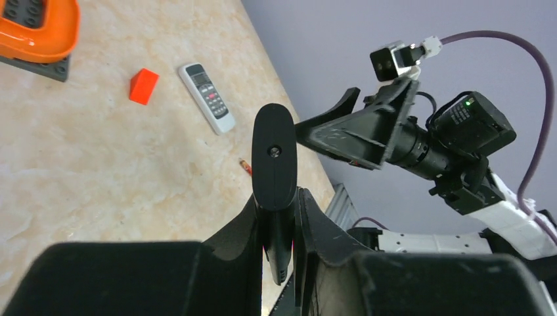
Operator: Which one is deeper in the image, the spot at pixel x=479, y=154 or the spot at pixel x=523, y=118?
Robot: The spot at pixel x=523, y=118
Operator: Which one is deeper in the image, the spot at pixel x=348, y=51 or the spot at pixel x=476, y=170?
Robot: The spot at pixel x=348, y=51
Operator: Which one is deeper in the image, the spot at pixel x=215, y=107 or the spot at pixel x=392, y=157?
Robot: The spot at pixel x=215, y=107
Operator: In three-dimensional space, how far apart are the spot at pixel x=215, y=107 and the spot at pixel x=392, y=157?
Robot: Approx. 32.0 centimetres
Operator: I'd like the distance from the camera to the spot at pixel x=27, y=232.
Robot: Approx. 26.5 centimetres
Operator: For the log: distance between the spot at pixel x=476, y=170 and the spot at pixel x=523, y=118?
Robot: Approx. 44.5 centimetres
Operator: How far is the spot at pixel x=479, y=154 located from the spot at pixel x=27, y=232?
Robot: Approx. 49.2 centimetres
